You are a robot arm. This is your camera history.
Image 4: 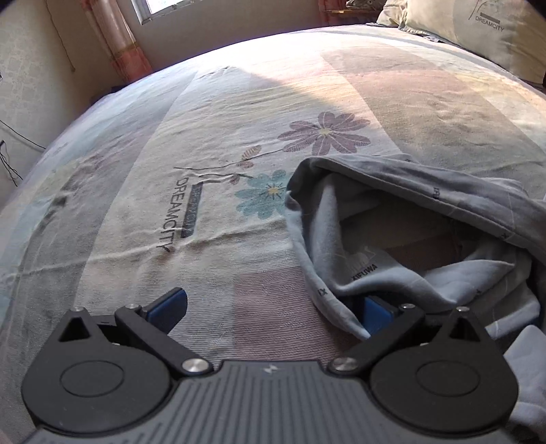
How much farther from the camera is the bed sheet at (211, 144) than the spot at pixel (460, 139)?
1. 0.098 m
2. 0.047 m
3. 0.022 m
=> 1
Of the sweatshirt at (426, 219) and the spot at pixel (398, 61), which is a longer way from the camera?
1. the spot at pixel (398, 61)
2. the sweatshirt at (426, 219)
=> 1
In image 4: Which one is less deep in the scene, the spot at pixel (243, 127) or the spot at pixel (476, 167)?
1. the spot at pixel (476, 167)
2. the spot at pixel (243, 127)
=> 1
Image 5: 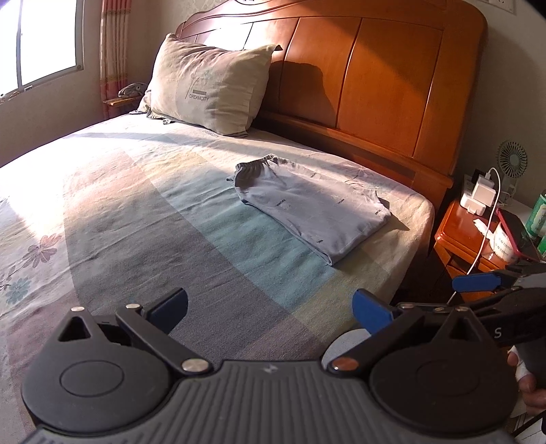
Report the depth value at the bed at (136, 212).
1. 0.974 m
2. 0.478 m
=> 2
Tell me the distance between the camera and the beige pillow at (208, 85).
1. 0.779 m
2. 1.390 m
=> 1
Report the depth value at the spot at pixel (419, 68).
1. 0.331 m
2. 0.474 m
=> 2
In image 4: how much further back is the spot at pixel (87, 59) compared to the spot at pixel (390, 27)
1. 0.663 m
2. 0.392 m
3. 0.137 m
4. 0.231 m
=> 1
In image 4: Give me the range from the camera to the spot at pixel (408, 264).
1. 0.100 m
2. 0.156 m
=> 2
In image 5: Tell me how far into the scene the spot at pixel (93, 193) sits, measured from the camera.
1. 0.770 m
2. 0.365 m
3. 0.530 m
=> 3
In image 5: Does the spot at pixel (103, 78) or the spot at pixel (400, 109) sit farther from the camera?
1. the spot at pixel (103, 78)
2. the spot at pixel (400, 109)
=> 1
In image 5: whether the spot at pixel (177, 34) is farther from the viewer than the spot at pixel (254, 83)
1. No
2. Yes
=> 2
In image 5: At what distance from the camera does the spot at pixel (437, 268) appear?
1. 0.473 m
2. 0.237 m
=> 1
